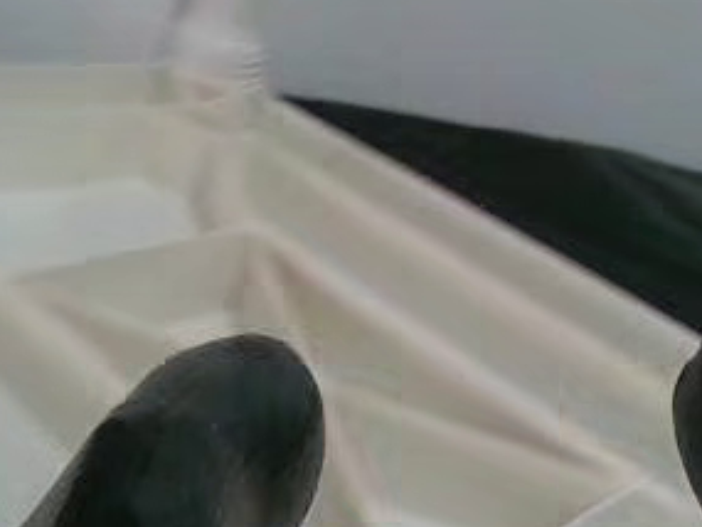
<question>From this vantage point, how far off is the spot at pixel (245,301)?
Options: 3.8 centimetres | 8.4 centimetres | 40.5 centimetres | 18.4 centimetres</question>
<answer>40.5 centimetres</answer>
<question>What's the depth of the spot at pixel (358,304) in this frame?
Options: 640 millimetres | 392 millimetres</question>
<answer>392 millimetres</answer>
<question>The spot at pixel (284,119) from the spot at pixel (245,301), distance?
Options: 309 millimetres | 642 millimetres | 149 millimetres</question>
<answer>149 millimetres</answer>
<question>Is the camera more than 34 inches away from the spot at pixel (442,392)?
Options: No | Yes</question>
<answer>No</answer>
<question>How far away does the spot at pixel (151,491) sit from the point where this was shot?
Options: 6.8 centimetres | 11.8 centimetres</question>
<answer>6.8 centimetres</answer>
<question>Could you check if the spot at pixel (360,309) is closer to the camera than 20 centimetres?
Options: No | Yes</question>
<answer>No</answer>
